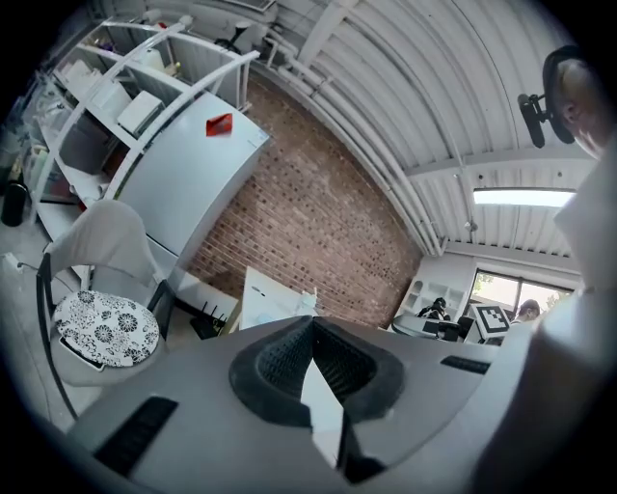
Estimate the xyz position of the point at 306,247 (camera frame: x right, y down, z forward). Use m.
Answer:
(-0.062, 0.017, 1.682)

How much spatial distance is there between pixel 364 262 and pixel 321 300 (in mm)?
852

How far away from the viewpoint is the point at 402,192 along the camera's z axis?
6.228 feet

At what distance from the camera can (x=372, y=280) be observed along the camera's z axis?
2.241 meters

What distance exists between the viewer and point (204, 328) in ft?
3.559

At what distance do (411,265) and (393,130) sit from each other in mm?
2542

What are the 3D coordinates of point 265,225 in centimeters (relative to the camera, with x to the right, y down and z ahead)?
(-47.2, -21.3, 146.0)

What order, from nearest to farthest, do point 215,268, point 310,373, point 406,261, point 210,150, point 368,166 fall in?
point 310,373 < point 210,150 < point 215,268 < point 368,166 < point 406,261

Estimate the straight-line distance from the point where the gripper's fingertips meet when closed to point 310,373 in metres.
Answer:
0.458

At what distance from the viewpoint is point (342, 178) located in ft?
5.852

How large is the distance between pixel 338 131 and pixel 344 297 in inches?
89.42

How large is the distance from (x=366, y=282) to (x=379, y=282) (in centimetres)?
31.9

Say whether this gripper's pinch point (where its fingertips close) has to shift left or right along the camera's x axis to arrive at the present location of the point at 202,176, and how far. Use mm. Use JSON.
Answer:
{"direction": "left", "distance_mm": 603}

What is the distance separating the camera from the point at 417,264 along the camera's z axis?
2902 mm

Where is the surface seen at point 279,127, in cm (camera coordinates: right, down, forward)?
(-36.4, -133.0, 136.7)

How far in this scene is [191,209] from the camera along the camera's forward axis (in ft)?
2.143

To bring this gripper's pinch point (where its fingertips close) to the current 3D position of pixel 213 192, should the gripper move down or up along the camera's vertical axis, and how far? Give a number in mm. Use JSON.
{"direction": "up", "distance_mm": 349}

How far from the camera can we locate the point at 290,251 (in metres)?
1.608

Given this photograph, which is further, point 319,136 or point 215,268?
point 319,136

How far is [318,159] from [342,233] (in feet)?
3.201

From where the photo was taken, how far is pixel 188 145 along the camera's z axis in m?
0.579

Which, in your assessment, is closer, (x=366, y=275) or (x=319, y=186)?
(x=319, y=186)

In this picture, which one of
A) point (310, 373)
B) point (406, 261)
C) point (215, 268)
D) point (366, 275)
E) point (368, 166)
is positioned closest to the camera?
point (310, 373)

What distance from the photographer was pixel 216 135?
2.083ft

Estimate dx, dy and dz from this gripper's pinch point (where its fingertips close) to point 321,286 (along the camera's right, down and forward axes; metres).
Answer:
(0.120, 0.461, 1.725)

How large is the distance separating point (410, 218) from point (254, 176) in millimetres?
2513

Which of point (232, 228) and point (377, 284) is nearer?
point (232, 228)
